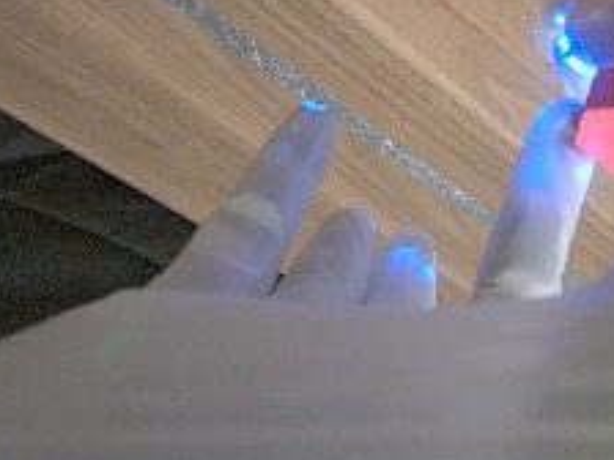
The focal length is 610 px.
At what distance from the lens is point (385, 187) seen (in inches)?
18.67

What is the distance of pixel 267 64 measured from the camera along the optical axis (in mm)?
417

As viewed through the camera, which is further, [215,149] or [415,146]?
[215,149]

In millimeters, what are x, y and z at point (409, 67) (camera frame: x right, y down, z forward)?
(65, -91, 370)

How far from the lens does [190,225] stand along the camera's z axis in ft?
2.08

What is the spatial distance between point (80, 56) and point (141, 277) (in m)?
0.20

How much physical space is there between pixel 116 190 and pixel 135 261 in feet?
0.21

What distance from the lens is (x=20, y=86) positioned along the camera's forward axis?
54.8 cm

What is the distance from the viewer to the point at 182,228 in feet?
2.07

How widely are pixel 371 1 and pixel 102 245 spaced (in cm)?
35.9

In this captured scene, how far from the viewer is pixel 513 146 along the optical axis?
38.6cm

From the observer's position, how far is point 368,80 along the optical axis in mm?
393

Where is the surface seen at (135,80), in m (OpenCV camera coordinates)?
(-0.119, -0.100, 0.486)

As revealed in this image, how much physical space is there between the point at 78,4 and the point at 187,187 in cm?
17.9

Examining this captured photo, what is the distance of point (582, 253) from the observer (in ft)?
1.46
